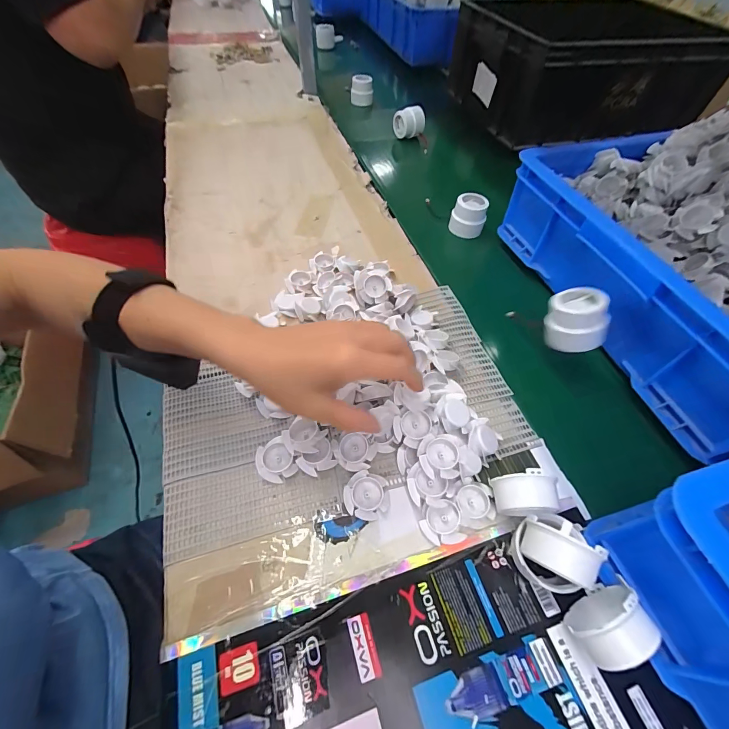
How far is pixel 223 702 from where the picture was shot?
0.230 meters

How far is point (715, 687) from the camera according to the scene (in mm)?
210

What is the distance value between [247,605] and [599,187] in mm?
630

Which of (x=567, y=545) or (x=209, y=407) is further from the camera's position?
(x=209, y=407)

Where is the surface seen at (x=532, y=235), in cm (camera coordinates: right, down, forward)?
(23.6, -18.1, 49.0)

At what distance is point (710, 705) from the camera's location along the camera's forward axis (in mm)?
220

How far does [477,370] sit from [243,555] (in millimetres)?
293

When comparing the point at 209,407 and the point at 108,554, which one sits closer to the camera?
the point at 209,407

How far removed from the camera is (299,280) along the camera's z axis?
0.472 m

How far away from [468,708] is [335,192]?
67.0 cm

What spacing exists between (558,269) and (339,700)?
1.660 feet

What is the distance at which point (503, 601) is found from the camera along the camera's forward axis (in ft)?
0.897

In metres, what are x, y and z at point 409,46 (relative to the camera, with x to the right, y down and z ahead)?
(0.129, -0.920, 1.008)

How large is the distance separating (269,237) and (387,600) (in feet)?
1.604

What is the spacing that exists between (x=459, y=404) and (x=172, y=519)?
0.275 m

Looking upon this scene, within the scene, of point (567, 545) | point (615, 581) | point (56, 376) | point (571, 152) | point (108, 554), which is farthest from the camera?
point (56, 376)

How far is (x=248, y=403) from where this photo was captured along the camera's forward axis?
14.31 inches

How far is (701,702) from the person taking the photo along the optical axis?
0.223m

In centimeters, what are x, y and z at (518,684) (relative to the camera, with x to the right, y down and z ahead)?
(10.8, 22.5, 24.4)

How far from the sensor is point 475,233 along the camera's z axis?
0.560 metres

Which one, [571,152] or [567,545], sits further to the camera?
[571,152]

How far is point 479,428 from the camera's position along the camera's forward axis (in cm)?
32.6

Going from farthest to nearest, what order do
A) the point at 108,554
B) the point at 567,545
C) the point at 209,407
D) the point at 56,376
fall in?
the point at 56,376
the point at 108,554
the point at 209,407
the point at 567,545
